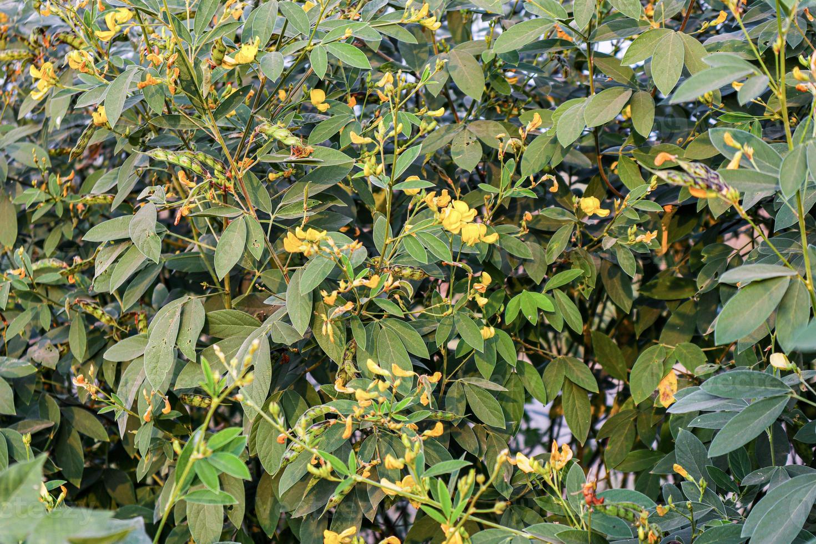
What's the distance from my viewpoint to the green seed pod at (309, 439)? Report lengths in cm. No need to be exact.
approx. 76 cm
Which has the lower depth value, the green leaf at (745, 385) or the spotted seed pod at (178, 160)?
the green leaf
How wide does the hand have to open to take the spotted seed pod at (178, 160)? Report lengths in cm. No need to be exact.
approx. 1 cm
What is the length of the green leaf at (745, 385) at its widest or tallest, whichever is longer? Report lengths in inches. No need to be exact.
approx. 3 in
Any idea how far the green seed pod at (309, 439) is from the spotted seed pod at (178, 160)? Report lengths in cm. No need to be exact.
approx. 28 cm
